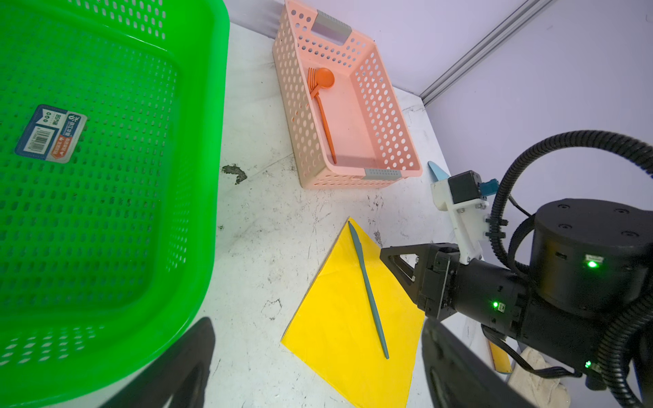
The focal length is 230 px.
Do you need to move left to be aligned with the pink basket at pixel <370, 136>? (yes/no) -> No.
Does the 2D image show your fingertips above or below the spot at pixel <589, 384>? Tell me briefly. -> The fingertips appear above the spot at pixel <589, 384> in the 2D image.
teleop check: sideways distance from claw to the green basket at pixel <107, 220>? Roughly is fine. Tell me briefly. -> Roughly 0.20 m left.
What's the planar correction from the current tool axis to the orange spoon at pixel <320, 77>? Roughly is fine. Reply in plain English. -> 0.01 m right and 0.09 m up in the end effector's frame.
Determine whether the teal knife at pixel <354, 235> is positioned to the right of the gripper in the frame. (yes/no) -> Yes.
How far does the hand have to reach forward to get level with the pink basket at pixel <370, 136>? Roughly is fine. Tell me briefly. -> Looks like 0.42 m.
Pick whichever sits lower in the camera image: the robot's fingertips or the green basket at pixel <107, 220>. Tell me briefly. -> In the camera image, the robot's fingertips appear lower than the green basket at pixel <107, 220>.
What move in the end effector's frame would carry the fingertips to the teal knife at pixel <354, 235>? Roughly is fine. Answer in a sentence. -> The gripper should go 0.06 m right, 0.13 m down and 0.25 m forward.
